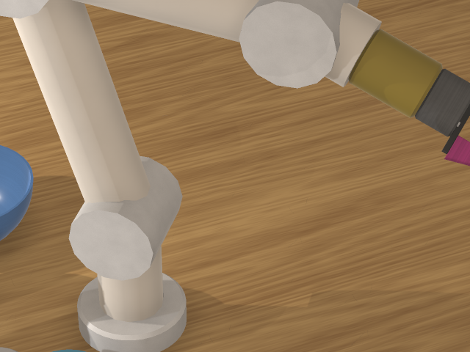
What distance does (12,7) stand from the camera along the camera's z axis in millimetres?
1362

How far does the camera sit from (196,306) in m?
1.667

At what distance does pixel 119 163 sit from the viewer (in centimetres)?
147.9

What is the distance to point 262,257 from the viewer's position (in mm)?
1738

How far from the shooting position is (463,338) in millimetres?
1624

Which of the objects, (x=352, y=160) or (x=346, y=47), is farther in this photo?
(x=352, y=160)

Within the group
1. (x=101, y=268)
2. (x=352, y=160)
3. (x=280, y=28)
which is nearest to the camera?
(x=280, y=28)

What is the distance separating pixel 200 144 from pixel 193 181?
0.272 feet

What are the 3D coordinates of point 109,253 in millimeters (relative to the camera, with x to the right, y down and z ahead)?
(-134, 83, 1518)

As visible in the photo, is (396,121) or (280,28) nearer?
(280,28)

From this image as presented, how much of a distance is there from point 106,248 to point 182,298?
0.149 meters

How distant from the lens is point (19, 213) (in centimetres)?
171.0

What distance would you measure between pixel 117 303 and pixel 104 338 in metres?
0.041

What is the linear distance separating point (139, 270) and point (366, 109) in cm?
58.9

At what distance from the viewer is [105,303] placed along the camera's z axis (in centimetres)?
159.5

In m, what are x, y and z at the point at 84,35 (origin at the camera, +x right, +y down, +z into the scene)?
(-0.149, -0.140, 1.411)

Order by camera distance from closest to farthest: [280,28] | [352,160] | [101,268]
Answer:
1. [280,28]
2. [101,268]
3. [352,160]

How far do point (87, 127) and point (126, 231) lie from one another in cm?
12.2

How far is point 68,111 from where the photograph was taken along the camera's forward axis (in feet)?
4.718

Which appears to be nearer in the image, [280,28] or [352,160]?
[280,28]

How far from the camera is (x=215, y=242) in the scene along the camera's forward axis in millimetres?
1762

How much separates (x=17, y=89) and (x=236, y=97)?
1.034 feet

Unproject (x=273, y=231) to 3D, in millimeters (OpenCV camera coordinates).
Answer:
(48, 70, 1779)
